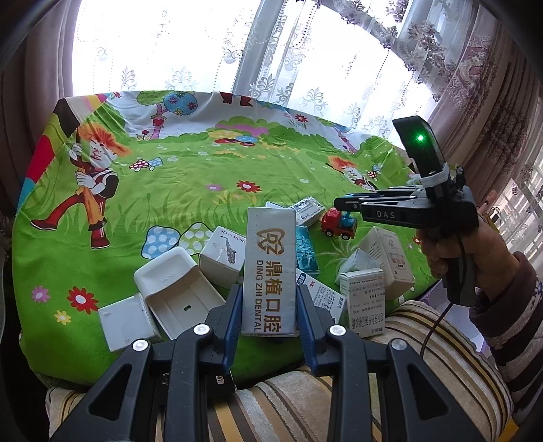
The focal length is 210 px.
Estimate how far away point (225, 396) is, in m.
0.123
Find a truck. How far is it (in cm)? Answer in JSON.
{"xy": [339, 224], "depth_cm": 28.3}
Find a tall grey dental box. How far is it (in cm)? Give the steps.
Position in the image: (269, 258)
Edges: (269, 207), (269, 337)
Span in pixels = 337 - 207 = 130 px
True span ~ 7.7 cm
Distance = focal length * true span / span in pixels = 210 * 7.7 / 130 = 12.4 cm
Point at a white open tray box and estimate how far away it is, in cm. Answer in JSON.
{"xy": [176, 292], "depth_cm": 18.4}
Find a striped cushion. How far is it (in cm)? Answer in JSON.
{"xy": [305, 401], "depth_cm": 11.7}
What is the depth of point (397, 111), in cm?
74.2
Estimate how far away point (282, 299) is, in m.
0.112
